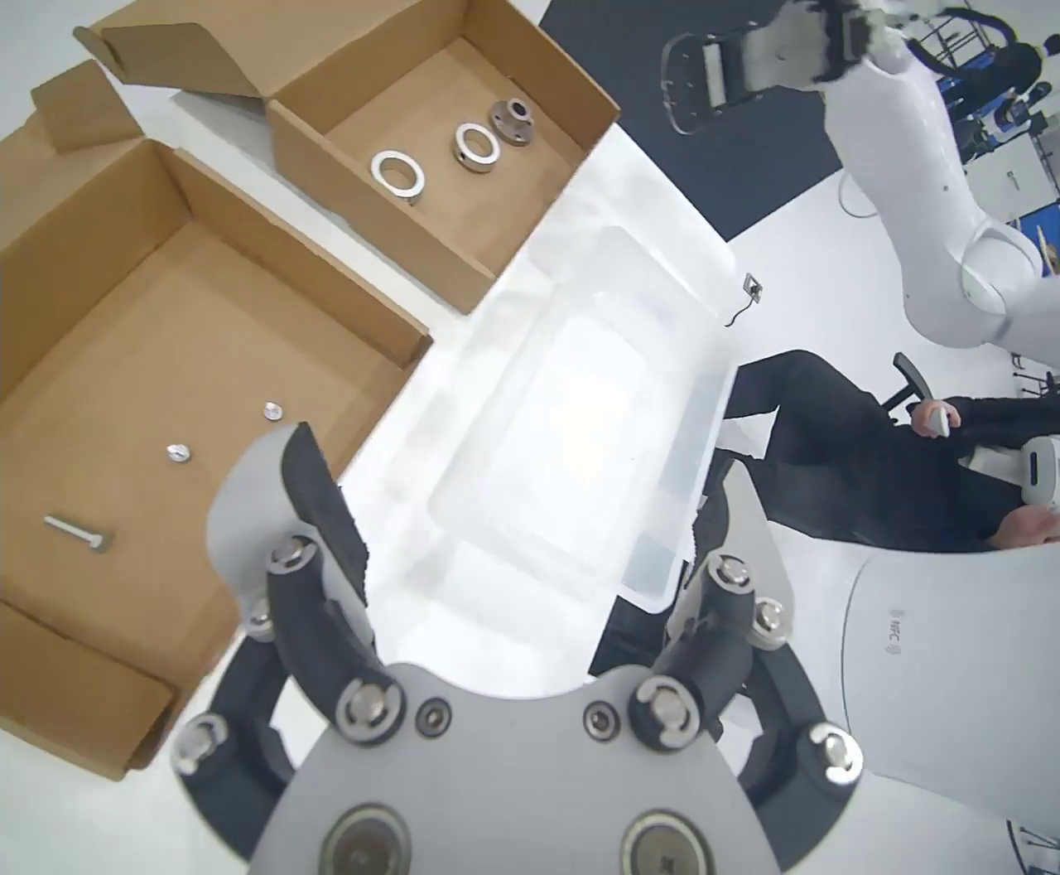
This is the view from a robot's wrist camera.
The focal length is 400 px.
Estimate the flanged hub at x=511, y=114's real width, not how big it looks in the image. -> roughly 5 cm
